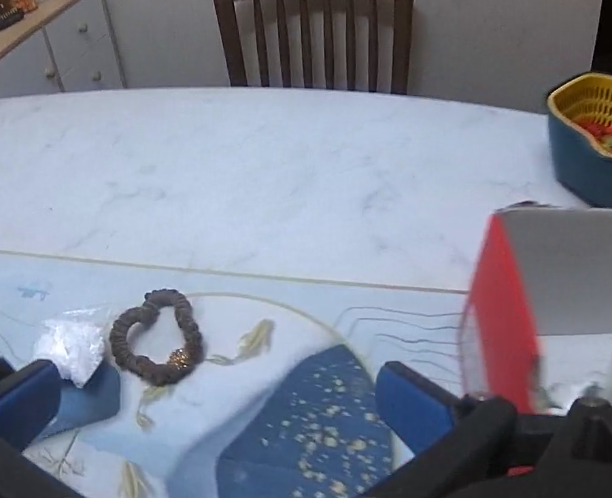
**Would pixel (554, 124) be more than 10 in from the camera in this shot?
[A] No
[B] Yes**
[B] Yes

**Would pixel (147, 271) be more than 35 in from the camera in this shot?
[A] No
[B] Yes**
[A] No

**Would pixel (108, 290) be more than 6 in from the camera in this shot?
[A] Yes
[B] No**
[A] Yes

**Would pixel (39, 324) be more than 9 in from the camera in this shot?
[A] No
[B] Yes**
[B] Yes

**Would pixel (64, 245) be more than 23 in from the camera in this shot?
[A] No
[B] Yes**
[A] No

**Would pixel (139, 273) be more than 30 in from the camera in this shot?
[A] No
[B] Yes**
[A] No

